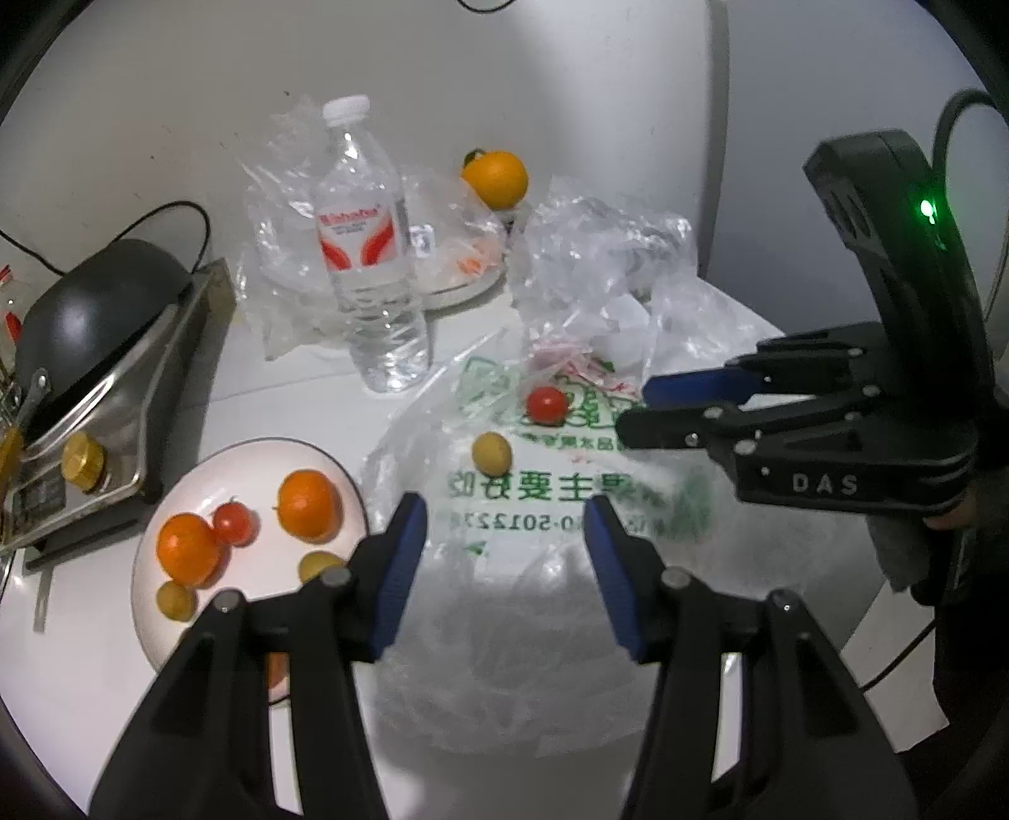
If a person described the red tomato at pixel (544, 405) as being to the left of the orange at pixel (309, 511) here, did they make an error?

Yes.

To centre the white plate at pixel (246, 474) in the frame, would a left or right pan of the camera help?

Left.

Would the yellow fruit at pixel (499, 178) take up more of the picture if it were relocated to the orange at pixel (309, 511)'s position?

Yes.

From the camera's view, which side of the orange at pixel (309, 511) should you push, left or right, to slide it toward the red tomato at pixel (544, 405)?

Left.

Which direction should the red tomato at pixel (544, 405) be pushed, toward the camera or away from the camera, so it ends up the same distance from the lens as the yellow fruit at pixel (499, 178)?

Away from the camera.

